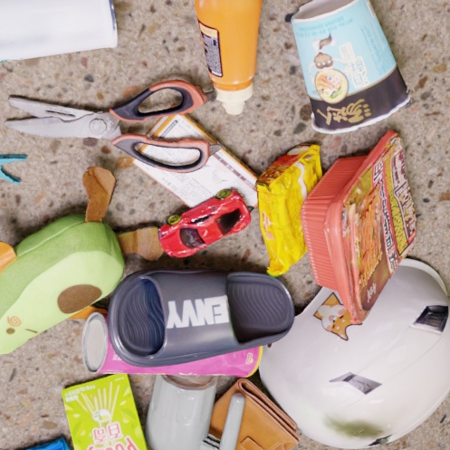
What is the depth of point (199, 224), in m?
0.91
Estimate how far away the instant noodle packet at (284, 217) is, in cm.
94.4
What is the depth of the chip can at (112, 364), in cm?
97.9
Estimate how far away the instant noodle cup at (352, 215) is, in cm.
93.9
